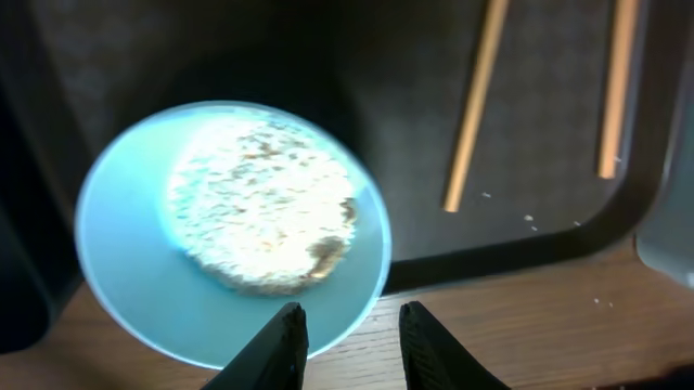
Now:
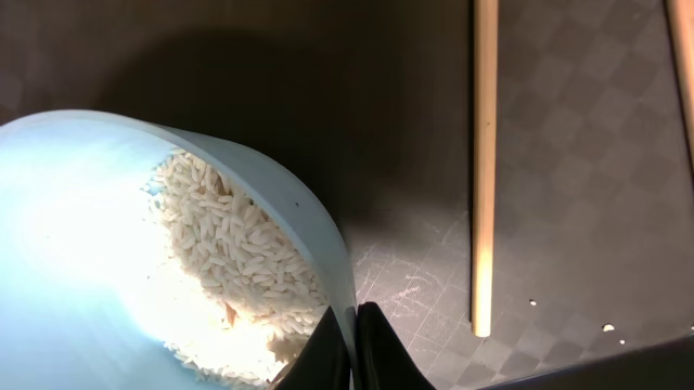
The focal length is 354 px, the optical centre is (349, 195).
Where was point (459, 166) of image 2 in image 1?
[462, 88]
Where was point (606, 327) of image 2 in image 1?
[526, 217]
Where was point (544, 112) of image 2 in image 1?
[526, 60]
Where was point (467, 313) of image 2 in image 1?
[444, 197]
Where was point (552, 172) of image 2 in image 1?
[520, 104]
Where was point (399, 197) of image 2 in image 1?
[417, 103]
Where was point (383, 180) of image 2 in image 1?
[408, 88]
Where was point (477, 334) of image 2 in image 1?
[447, 209]
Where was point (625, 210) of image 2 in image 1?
[557, 139]
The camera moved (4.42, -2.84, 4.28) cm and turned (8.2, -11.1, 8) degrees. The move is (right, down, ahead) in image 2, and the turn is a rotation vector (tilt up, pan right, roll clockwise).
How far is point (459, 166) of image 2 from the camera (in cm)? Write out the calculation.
In image 1: (462, 88)
Lens distortion: small
Corrected for the turn = (462, 88) rotated by (-8.2, 11.1, -8) degrees = (524, 115)
Shift in x = 524 - 459 = 65 px
Pixels from centre = 524 - 349 = 175 px
Depth = (focal length * move right - pixels from centre * move ahead) / shift = (354 * 4.42 - 175 * 4.28) / 65 = (1564.68 - 749) / 65 = 815.68 / 65 = 12.5 cm
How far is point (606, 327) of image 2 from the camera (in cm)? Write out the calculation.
In image 1: (526, 217)
Lens distortion: small
Corrected for the turn = (526, 217) rotated by (-8.2, 11.1, -8) degrees = (631, 241)
Shift in y = 241 - 327 = -86 px
Pixels from centre = 241 - 195 = 46 px
Depth = (focal length * move down - pixels from centre * move ahead) / shift = (354 * (-2.84) - 46 * 4.28) / (-86) = (-1005.36 - 196.88) / (-86) = -1202.24 / (-86) = 14.0 cm
